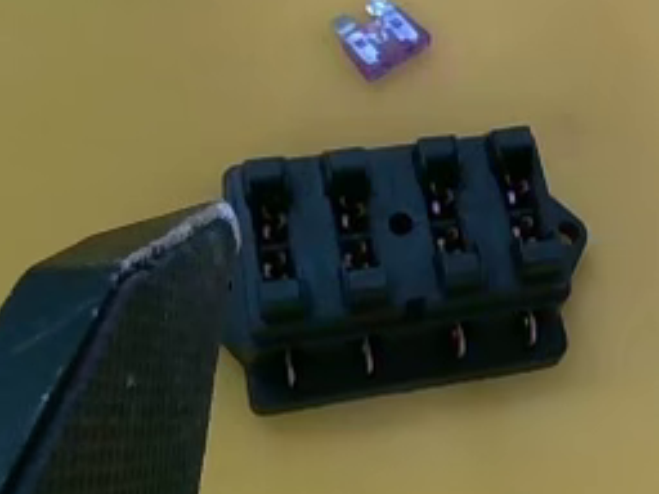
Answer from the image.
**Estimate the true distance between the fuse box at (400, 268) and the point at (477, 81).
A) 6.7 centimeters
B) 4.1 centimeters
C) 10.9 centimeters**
A

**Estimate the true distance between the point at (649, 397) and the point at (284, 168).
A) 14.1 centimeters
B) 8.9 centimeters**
B

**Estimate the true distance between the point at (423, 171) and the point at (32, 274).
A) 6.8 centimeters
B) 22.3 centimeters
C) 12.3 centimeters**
C

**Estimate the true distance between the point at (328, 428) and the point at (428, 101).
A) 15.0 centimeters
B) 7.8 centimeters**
B

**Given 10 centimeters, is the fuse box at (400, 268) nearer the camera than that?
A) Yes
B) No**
B

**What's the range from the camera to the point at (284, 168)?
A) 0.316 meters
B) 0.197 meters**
B

